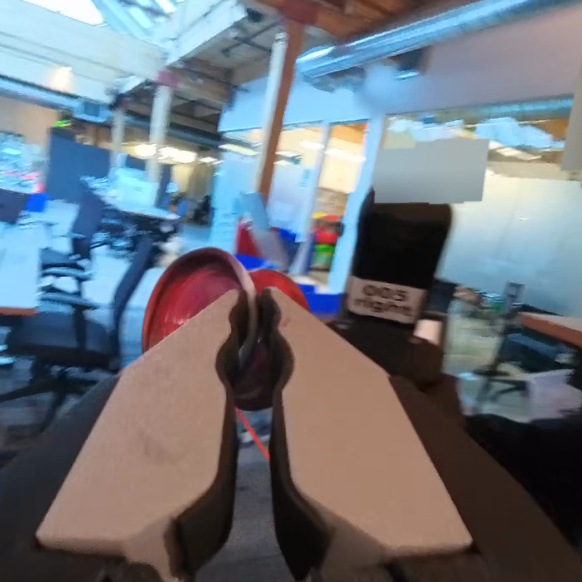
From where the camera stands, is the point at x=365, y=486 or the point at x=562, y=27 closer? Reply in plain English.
The point at x=365, y=486 sits closer.

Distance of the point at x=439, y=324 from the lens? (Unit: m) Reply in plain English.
Close to 0.96 m.

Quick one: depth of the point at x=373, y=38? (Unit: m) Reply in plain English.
3.93 m, roughly.

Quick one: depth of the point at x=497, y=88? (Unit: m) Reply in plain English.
Around 4.06 m.

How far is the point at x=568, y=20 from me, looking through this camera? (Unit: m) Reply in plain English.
3.59 m.

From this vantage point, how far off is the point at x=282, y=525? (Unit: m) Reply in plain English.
About 0.07 m from the camera.

